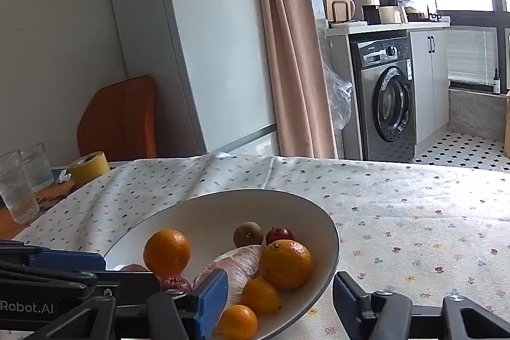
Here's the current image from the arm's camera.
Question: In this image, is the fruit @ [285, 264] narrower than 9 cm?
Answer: yes

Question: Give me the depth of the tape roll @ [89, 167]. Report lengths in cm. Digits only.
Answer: 55.6

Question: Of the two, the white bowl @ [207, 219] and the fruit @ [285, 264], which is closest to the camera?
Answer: fruit

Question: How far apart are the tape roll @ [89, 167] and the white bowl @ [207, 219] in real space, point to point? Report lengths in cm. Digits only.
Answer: 37.2

